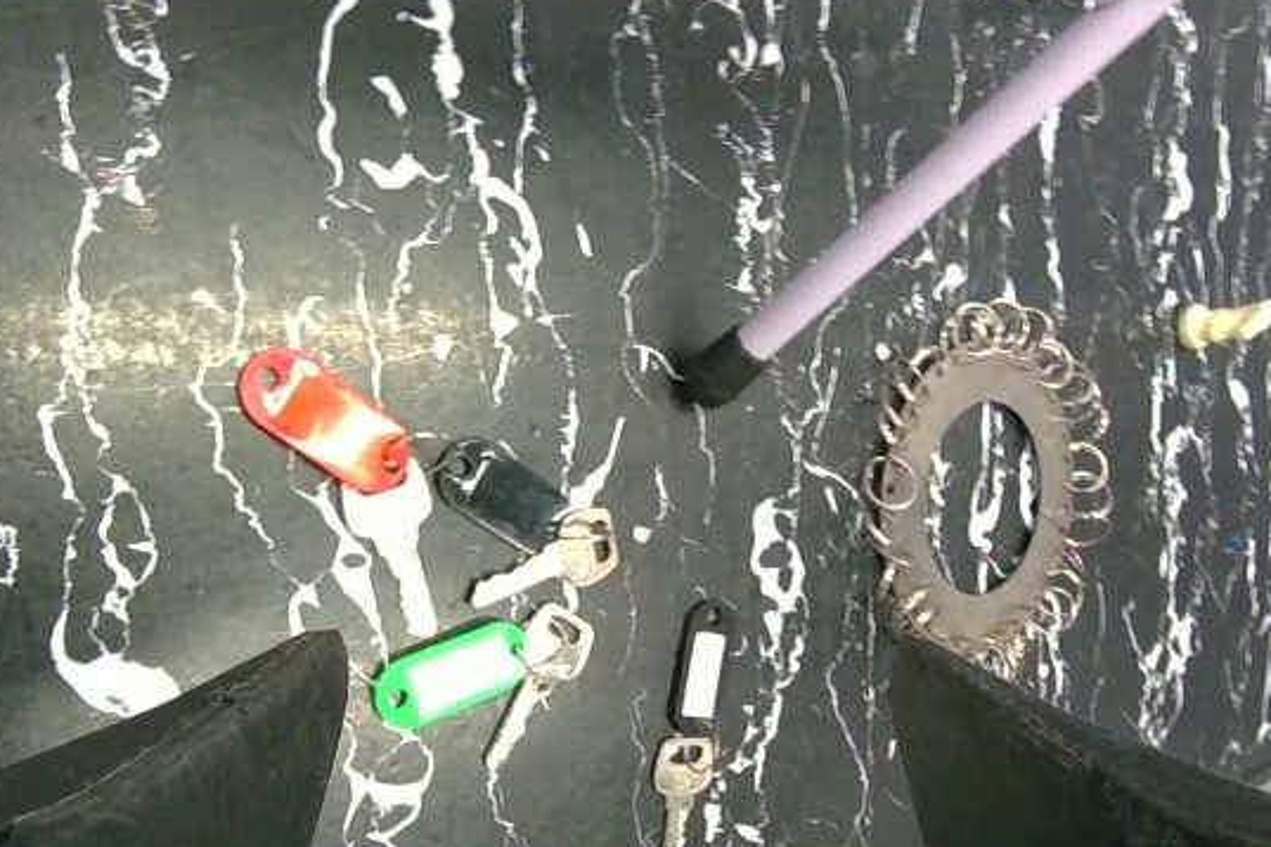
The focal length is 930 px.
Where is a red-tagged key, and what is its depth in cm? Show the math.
Pixel: (297, 396)
Endpoints: (245, 364), (406, 472)
Span in the image = √((406 − 245)² + (472 − 364)²) = 194 px
Actual span ≈ 4.9 cm
Depth = focal length × actual span ÷ span in the image = 930 × 4.9 ÷ 194 = 23.5 cm
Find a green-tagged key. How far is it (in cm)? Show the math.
Pixel: (474, 666)
Endpoints: (377, 706), (521, 645)
Span in the image = √((521 − 377)² + (706 − 645)²) = 156 px
Actual span ≈ 4.6 cm
Depth = focal length × actual span ÷ span in the image = 930 × 4.6 ÷ 156 = 27.4 cm
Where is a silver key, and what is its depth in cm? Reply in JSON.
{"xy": [685, 760], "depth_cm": 32.7}
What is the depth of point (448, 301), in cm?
26.5
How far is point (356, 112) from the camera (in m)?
0.24
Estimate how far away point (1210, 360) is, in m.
0.53
